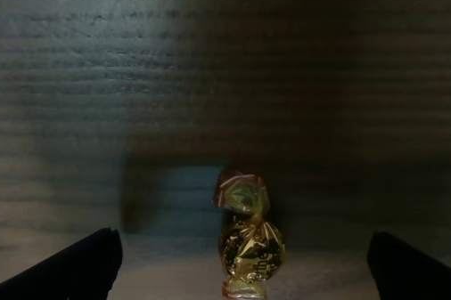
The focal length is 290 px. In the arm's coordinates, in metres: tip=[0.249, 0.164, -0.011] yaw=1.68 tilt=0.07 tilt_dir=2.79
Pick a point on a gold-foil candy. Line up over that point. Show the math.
Gold-foil candy: pixel (250, 247)
Where the gripper would land: (248, 232)
Error right in the image: about 0.000 m
Error up in the image: about 0.000 m
Image right, in the arm's axes = (cos(yaw), sin(yaw)) = (cos(1.68), sin(1.68)) = (-0.109, 0.994)
Image up, in the arm's axes = (-sin(yaw), cos(yaw)) = (-0.994, -0.109)
Move = error right * image right + error up * image up = 0.000 * (-0.109, 0.994) + 0.000 * (-0.994, -0.109) = (0.000, 0.000) m
Goal = tip + move = (0.249, 0.164) + (0.000, 0.000) = (0.249, 0.164) m
Length of the move = sqrt(0.000^2 + 0.000^2) = 0.000 m
Lined up to begin with (within 0.02 m)? 0.000 < 0.02, so yes
